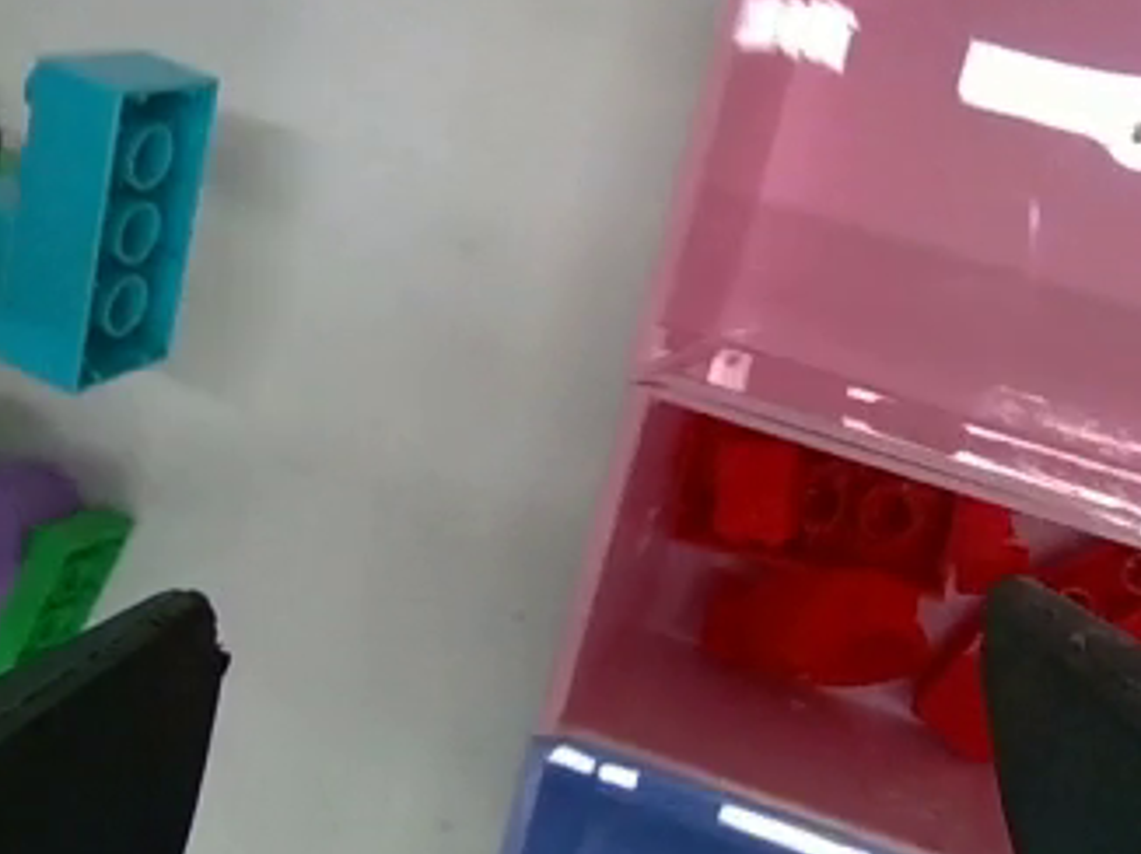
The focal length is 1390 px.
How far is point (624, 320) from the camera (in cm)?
33.8
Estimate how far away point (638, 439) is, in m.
0.264
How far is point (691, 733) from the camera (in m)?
0.291
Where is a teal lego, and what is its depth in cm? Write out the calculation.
Location: (43, 260)
Edge pixels: (0, 358), (58, 56)
Span in pixels = √((58 - 0)² + (358 - 56)²) = 308 px
Actual span ≈ 6.1 cm
Depth = focal length × actual span / span in pixels = 1390 × 6.1 / 308 = 27.5 cm
